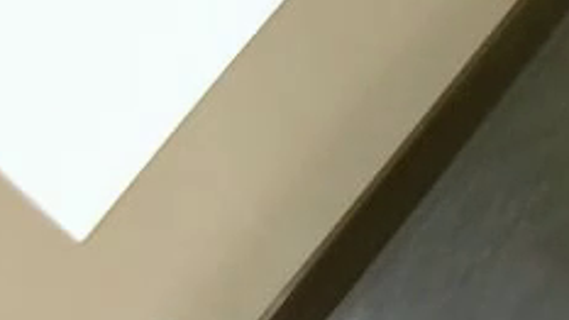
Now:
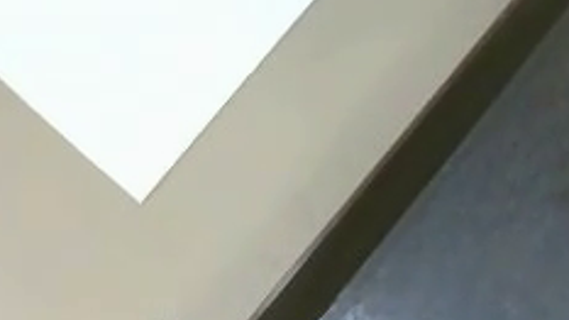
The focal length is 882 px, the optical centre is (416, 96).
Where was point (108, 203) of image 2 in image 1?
[44, 240]
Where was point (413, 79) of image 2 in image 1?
[382, 110]
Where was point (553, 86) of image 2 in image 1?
[534, 124]
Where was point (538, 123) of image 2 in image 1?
[518, 165]
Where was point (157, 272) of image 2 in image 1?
[103, 318]
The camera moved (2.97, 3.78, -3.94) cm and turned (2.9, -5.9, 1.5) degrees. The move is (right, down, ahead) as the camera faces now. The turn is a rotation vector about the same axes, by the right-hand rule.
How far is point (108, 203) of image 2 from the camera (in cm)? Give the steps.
In image 1: (44, 240)
Lens distortion: too large to triangulate
Estimated depth ≈ 46.4 cm
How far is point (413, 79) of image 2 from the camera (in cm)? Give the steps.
In image 1: (382, 110)
Lens distortion: small
Without the rotation = (382, 110) rotated by (-2.9, 5.9, -1.5) degrees = (474, 155)
Parallax in y = 155 − 79 = 76 px
Pixels from centre = 155 − 96 = 59 px
Depth = (focal length × move down − pixels from centre × move ahead) / parallax = (882 × 3.78 − 59 × (-3.94)) / 76 = (3333.96 − (-232.46)) / 76 = 3566.42 / 76 = 46.9 cm
